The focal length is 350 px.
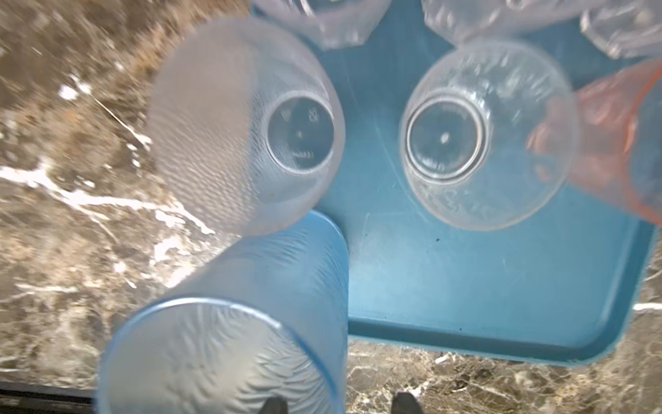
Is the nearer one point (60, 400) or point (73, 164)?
point (73, 164)

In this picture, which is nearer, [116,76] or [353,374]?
[116,76]

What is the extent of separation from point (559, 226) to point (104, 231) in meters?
0.323

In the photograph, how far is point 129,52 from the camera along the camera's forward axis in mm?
234

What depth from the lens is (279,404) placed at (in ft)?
0.288

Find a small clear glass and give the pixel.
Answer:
(484, 133)

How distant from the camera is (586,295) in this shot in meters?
0.239

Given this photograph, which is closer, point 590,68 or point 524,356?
point 590,68

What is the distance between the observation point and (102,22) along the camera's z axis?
0.231 metres

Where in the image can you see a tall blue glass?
(220, 381)

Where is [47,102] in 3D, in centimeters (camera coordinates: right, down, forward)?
(-19.4, -6.6, 24.4)

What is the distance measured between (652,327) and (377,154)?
0.772 feet

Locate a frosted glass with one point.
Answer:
[220,122]

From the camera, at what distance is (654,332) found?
247 mm

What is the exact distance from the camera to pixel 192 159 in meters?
0.142

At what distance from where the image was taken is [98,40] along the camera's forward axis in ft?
0.766

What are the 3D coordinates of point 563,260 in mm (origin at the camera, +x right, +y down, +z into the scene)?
(161, 35, 235)

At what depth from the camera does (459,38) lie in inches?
8.36

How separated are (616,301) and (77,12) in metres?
0.406

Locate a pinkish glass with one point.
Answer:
(650, 133)

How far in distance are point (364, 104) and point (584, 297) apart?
199mm
